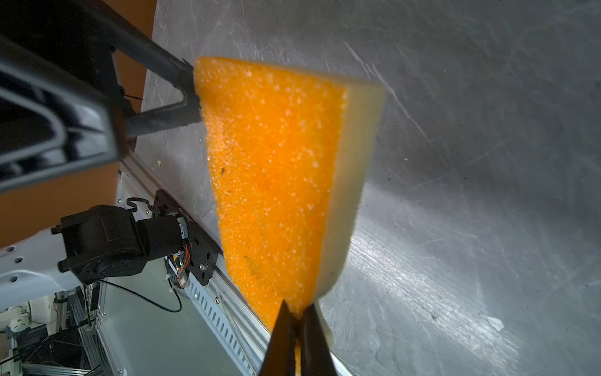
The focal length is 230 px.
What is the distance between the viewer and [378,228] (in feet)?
0.713

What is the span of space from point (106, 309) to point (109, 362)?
13.7cm

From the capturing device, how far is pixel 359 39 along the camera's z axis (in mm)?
216

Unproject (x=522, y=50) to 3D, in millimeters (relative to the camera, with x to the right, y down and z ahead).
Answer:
(151, -88, 155)

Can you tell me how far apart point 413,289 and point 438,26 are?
0.672 ft

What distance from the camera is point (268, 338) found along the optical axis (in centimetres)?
30.9

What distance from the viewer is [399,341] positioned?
21.3 centimetres

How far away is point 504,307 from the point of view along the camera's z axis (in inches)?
6.70

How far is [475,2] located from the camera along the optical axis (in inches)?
6.58

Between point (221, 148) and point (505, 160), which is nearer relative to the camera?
point (221, 148)

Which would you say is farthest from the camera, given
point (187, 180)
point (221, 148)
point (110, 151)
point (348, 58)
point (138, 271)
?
point (187, 180)

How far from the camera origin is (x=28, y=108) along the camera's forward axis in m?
0.057

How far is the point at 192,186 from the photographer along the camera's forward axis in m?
0.388

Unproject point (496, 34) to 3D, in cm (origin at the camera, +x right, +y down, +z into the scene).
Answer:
(14.0, -10.3, 16.2)

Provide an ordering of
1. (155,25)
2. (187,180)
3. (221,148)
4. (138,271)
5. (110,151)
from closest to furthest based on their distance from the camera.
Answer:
(110,151) → (221,148) → (138,271) → (187,180) → (155,25)

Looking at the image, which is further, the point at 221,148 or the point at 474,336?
the point at 474,336

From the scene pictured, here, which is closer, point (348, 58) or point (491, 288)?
point (491, 288)

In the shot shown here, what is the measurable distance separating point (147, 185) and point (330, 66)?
45.5cm

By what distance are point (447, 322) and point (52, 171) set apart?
25.1 centimetres

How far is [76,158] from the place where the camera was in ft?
0.205

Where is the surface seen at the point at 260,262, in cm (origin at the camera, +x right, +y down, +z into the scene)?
(-1.7, 2.9, 9.7)

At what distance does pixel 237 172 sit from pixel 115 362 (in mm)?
858

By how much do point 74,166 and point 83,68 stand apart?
0.240 ft
